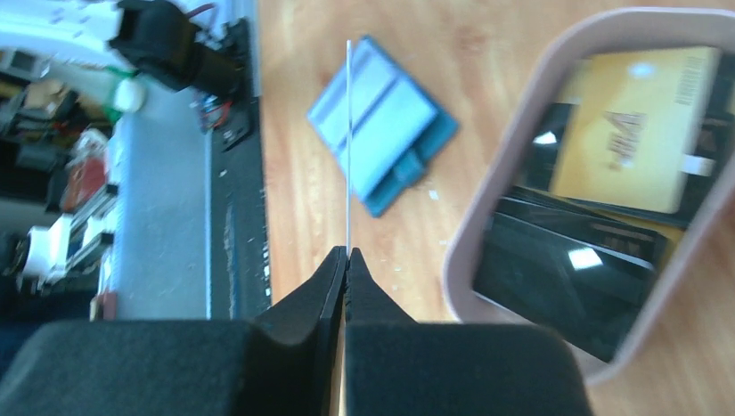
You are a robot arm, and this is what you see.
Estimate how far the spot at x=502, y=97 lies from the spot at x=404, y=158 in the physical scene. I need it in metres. ~0.084 metres
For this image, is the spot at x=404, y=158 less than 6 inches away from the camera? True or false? false
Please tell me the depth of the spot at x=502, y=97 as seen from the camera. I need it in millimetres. ~277 millimetres
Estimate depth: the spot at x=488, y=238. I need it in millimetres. ~240 millimetres
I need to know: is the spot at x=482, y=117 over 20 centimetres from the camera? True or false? true
